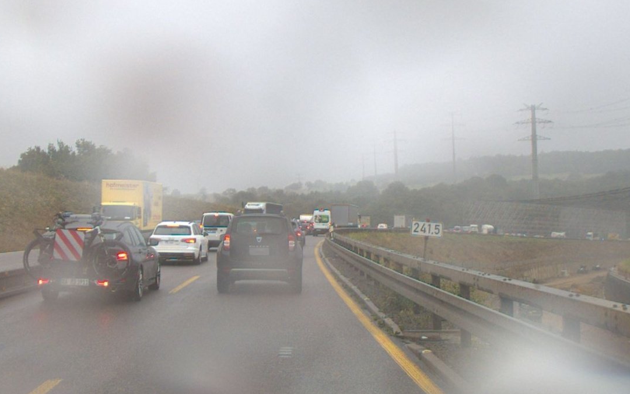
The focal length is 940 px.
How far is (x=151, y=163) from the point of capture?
1598cm

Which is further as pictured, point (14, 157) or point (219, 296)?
point (219, 296)

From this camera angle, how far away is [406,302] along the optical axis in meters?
15.8

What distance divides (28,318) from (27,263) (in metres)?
0.87

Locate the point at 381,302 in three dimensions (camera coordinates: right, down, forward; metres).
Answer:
(1.11, 1.67, 15.80)

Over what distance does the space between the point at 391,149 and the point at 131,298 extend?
5037 millimetres

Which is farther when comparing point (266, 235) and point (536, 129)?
point (266, 235)

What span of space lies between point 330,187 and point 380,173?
887 mm

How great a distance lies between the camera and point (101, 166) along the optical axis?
16.1 metres

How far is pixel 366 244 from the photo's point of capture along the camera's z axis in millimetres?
16093

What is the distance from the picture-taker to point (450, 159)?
16.0 m

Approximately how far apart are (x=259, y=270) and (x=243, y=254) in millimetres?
458

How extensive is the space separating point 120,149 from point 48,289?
8.46 ft

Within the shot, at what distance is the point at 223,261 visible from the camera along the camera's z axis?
19.0 m

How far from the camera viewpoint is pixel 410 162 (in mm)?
16093

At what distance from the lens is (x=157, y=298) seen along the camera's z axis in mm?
15918

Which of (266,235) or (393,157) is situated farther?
(266,235)

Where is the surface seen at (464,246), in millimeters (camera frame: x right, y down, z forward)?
(2516, 798, 16015)

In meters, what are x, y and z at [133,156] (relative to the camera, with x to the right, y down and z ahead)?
(-3.09, -0.66, 15.94)

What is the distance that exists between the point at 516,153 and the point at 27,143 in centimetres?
816

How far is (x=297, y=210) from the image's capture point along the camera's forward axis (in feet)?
62.4
